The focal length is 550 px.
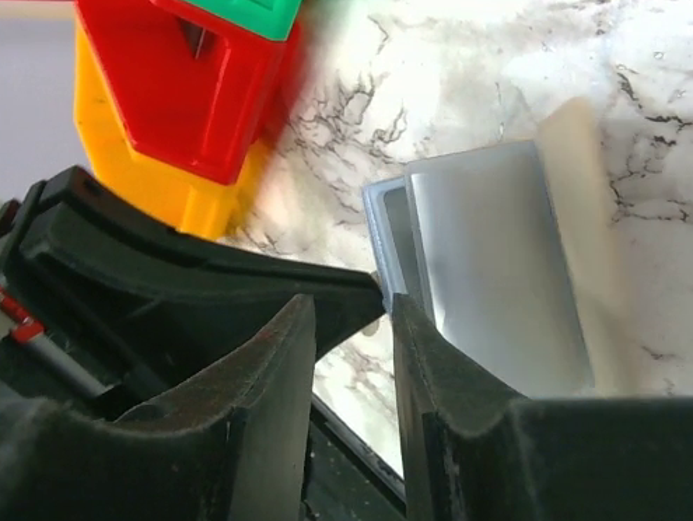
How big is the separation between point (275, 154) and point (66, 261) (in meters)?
0.227

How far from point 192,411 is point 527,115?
0.171 meters

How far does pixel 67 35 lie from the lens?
0.572 metres

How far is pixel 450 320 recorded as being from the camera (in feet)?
0.679

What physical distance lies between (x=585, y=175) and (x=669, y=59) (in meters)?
0.046

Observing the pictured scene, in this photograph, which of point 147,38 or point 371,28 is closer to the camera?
point 371,28

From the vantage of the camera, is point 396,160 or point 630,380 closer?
point 630,380

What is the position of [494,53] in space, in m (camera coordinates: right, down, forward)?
(0.057, -0.080, 0.206)

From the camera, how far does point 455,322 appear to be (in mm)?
207

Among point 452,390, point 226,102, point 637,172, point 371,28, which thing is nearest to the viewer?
point 452,390

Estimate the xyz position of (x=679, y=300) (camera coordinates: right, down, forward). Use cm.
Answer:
(10.7, 1.3, 17.2)

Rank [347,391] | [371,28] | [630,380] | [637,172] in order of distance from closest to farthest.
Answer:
[637,172] < [630,380] < [371,28] < [347,391]

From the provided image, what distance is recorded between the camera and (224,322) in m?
0.195

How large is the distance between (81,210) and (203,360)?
6.5 cm

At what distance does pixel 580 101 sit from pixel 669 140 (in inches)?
1.32

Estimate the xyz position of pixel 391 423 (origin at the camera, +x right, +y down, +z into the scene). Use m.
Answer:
(0.027, 0.097, 0.332)

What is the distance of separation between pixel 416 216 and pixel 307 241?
0.167 metres

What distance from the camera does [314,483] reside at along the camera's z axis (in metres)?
0.444

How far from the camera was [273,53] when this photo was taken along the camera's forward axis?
281mm

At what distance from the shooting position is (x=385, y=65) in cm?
25.9

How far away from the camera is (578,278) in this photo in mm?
200

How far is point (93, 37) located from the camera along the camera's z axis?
0.384m

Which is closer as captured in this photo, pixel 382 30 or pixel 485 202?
pixel 485 202
